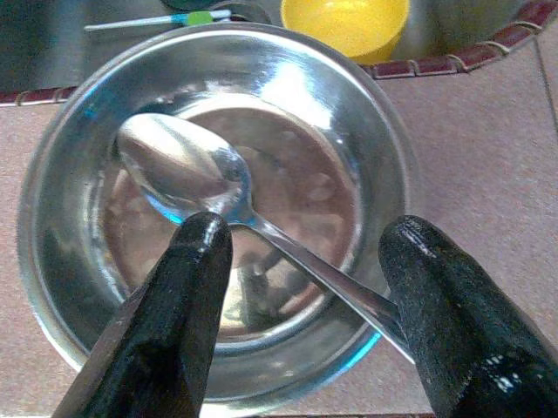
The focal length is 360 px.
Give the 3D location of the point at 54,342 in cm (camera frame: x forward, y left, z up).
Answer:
(12.2, 7.9, -4.6)

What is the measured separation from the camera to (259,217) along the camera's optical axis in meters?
0.15

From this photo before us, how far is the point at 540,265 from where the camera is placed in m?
0.15

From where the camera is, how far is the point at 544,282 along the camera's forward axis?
5.82 inches

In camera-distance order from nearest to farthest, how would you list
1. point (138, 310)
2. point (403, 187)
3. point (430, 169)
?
point (138, 310) < point (403, 187) < point (430, 169)

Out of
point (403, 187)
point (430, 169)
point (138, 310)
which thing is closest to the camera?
point (138, 310)

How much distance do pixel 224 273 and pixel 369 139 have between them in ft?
0.29

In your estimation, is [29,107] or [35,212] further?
[29,107]

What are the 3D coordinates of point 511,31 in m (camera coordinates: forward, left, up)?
(0.177, -0.115, 0.090)

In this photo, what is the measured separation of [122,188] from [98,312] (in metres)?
0.06

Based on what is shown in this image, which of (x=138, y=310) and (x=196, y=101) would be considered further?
(x=196, y=101)

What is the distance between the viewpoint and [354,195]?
15.7 centimetres

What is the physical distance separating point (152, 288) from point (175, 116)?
12.3 cm

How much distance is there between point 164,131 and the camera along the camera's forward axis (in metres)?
0.16

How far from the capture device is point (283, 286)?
150 millimetres

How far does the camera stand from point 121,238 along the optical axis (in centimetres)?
16.1

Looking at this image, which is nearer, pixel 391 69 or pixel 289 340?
pixel 289 340

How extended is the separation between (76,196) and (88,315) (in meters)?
0.05

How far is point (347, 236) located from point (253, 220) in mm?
42

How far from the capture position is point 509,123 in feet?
0.54

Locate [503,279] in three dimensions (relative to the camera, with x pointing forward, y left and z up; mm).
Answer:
(149, -93, -29)

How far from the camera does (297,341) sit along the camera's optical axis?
5.48 inches

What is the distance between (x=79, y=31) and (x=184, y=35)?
27.5cm
